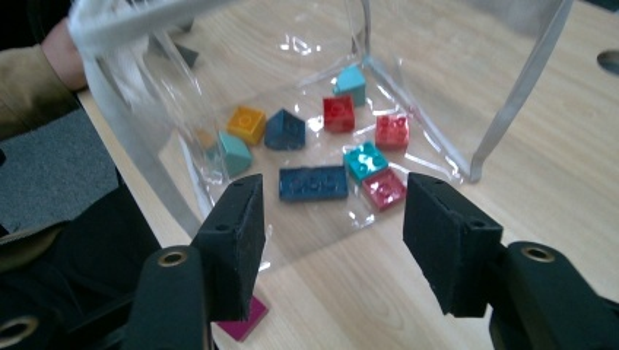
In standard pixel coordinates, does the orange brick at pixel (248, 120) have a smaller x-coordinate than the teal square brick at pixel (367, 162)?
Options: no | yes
yes
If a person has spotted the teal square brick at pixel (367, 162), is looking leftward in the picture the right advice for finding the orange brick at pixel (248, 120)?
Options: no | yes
yes
